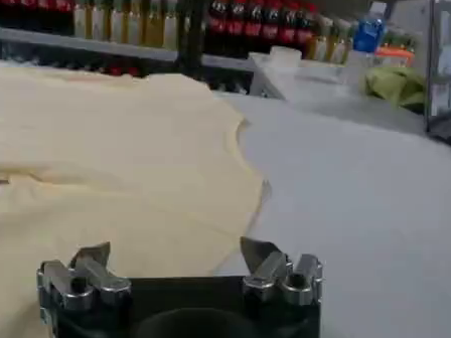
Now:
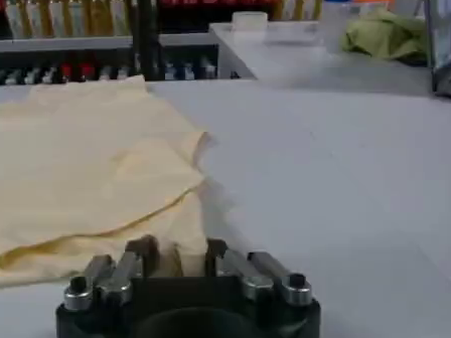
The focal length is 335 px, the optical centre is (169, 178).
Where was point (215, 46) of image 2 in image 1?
[250, 73]
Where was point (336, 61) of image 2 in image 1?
[356, 100]
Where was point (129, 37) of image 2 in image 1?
[175, 53]
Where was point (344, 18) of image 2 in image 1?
[367, 66]
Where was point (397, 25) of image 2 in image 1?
[410, 79]
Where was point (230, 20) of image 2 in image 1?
[267, 52]
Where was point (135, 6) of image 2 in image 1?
[186, 27]
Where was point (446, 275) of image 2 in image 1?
[399, 231]
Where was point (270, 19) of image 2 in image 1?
[302, 57]
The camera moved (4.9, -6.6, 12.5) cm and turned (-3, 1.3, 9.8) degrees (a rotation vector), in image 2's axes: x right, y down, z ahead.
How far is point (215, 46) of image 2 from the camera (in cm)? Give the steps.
Match in image 1: (250, 73)
Lens distortion: small
Corrected for the turn = (250, 73) rotated by (3, -1.3, -9.8) degrees = (223, 42)
Disparity in x = 223 - 215 = 8 px, too small to triangulate
Estimated depth: about 139.7 cm
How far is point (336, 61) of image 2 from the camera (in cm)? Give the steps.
Match in image 1: (356, 100)
Lens distortion: small
Corrected for the turn = (356, 100) rotated by (3, -1.3, -9.8) degrees = (332, 52)
Disparity in y = 52 - 61 = -9 px, too small to triangulate
Estimated depth: about 66.3 cm
